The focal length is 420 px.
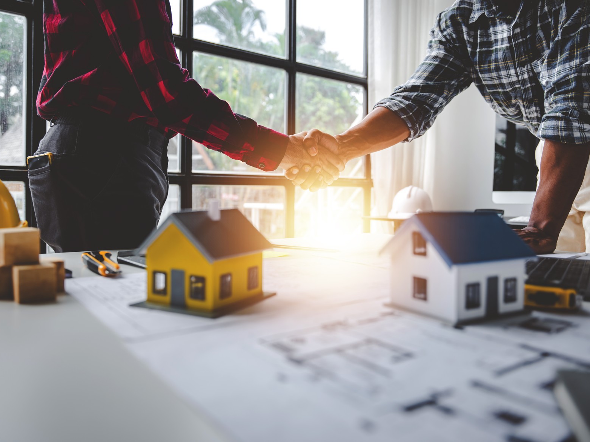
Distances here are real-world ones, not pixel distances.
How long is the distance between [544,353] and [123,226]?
41.7 inches

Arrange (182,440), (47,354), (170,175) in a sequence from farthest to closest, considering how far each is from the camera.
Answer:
(170,175) → (47,354) → (182,440)

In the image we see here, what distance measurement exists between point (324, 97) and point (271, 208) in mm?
864

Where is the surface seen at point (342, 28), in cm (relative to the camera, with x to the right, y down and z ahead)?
(33, -135, 293)

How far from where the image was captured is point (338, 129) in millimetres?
2952

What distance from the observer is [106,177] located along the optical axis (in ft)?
3.54

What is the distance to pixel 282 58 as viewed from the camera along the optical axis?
2.60 m

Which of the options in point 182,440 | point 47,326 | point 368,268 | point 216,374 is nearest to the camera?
point 182,440

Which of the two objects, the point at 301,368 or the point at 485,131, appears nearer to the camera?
the point at 301,368

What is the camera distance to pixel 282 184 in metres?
2.67

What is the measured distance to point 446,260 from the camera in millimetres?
344

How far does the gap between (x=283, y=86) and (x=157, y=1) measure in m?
1.74

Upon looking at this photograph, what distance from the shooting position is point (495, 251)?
0.37 m

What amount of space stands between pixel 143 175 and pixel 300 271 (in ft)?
2.27

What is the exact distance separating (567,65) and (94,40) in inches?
42.8

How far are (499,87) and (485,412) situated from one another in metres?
1.21

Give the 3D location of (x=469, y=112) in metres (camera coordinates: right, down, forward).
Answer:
(1.05, -0.66, 2.55)

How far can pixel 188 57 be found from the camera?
2.19 meters

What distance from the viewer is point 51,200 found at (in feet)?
3.49

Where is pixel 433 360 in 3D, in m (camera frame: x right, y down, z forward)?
(0.09, 0.10, 0.29)

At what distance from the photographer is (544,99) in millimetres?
1108

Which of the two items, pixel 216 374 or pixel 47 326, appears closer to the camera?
pixel 216 374

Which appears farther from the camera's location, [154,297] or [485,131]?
[485,131]
